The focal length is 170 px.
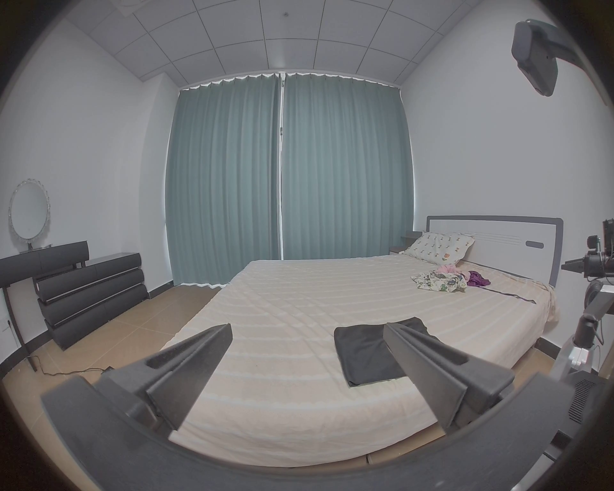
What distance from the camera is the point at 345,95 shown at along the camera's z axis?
1.733m

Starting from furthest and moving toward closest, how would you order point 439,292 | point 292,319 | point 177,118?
point 177,118 > point 439,292 > point 292,319

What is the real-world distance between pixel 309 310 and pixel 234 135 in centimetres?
212.2

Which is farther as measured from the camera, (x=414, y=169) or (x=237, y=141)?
(x=414, y=169)

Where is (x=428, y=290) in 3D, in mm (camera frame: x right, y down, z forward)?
(677, 246, 775)

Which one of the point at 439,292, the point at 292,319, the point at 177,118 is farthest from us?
the point at 177,118

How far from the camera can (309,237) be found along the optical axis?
6.429ft

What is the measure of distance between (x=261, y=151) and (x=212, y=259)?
1451 mm

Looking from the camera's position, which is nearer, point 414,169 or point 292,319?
point 292,319

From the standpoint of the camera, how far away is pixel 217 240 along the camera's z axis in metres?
1.876

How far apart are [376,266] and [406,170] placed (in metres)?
1.539

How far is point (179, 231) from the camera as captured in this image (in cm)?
180.5

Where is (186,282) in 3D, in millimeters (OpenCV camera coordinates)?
(-1610, 501, 1918)

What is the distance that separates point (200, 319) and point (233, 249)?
57.86 inches

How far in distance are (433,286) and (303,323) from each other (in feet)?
2.449

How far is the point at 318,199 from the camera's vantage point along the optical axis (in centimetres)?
190.9

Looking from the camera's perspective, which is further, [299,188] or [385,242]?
[385,242]

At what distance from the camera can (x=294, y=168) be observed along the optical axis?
6.007 feet

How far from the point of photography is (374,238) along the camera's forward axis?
6.673ft

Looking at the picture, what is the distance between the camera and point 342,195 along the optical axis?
1.920 metres

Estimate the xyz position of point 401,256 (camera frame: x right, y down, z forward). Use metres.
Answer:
(1.024, 0.114, 1.633)

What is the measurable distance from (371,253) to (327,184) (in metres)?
1.022

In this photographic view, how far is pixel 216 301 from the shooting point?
27.78 inches
